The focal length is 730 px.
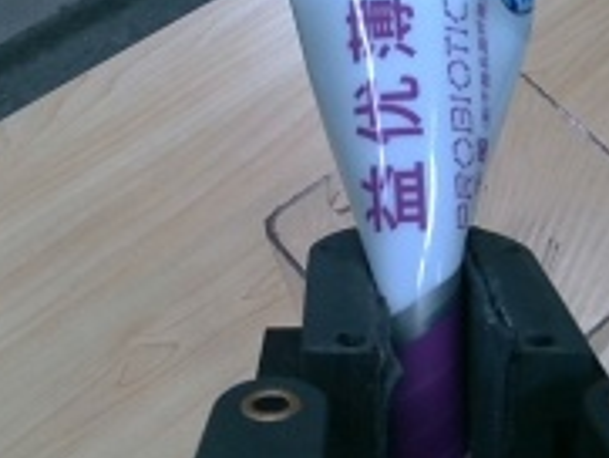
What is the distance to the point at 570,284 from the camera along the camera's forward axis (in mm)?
302

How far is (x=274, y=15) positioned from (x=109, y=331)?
0.225 metres

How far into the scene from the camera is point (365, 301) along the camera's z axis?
8.6 cm

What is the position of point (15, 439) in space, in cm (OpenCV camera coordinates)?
(-12.7, 9.3, 32.3)

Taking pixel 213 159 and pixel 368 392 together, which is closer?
pixel 368 392

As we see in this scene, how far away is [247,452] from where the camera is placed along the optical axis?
0.211 ft

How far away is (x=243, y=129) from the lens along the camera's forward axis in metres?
0.410

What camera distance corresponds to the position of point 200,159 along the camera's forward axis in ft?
1.315

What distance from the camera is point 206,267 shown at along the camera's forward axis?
0.362 meters

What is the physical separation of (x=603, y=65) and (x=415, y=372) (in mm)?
374

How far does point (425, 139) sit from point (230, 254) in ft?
0.925

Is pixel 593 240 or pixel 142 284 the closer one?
pixel 593 240

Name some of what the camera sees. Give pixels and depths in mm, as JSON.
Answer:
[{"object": "tube", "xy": [432, 163], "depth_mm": 90}]

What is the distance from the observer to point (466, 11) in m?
0.089

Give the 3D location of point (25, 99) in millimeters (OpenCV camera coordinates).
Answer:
(-491, -228, 1320)

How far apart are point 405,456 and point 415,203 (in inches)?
1.23

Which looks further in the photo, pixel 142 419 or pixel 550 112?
pixel 142 419

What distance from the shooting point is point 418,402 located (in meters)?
0.090
